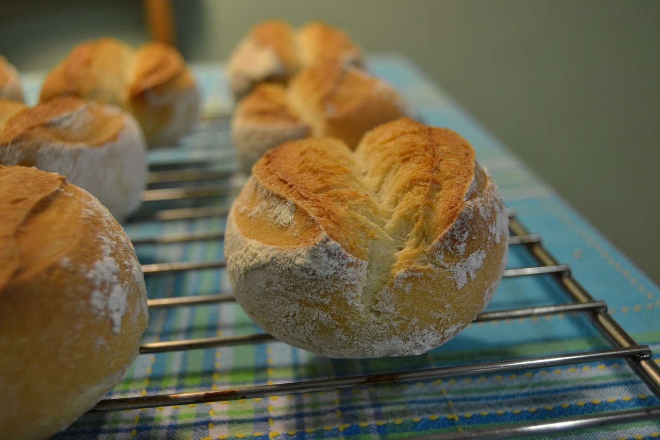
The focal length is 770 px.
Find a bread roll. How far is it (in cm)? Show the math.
Pixel: (367, 241)
Edges: (227, 263), (506, 221)
Apparent span = √((506 − 227)² + (263 − 221)²) = 282 px
Actual span ≈ 9.5 cm
Depth = focal length × actual span / apparent span = 770 × 9.5 / 282 = 25.9 cm
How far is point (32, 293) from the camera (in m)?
0.226
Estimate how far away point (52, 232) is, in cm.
24.0
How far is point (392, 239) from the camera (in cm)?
26.2
